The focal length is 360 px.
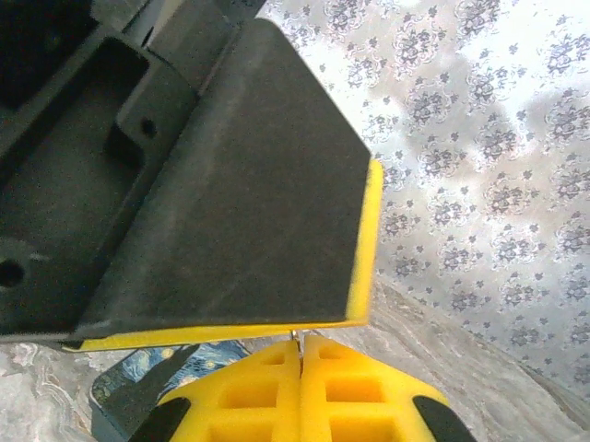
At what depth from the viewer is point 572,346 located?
0.600 meters

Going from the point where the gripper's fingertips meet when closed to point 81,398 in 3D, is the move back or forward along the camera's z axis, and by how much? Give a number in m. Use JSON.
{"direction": "forward", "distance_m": 0.255}

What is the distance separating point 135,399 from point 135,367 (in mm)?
28

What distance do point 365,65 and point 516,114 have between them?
22.9 centimetres

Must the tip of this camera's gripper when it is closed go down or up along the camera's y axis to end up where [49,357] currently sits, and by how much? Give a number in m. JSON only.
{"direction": "down", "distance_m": 0.105}

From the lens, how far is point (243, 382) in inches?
2.82

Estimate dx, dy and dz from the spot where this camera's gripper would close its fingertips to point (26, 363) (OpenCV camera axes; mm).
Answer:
(-270, 106, 262)

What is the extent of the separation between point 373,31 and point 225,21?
1.775 ft

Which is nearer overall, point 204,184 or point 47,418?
point 204,184

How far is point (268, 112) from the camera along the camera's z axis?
6.0 cm

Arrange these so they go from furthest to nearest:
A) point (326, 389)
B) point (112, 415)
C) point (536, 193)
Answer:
point (536, 193), point (112, 415), point (326, 389)

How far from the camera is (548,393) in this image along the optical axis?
23.11 inches

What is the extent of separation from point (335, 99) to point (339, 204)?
569 millimetres

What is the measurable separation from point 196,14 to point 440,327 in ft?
2.153

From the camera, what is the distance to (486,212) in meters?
0.571

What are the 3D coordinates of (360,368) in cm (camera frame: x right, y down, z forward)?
(1.3, 3.0, 7.4)

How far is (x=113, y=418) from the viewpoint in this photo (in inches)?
11.06

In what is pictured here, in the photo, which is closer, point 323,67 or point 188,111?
point 188,111

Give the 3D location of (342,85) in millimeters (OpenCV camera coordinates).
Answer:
(75, -221, 581)

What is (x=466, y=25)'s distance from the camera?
48.5cm

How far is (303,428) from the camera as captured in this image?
2.22 inches

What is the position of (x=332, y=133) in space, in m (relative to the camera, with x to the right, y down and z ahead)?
(0.007, -0.017, 0.069)

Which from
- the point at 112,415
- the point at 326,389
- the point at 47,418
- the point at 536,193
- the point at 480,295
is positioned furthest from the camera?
the point at 480,295

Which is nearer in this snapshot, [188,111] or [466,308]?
[188,111]

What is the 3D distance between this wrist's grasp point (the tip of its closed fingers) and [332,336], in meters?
0.447

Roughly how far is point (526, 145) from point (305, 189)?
22.44 inches

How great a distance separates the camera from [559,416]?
55.6 cm
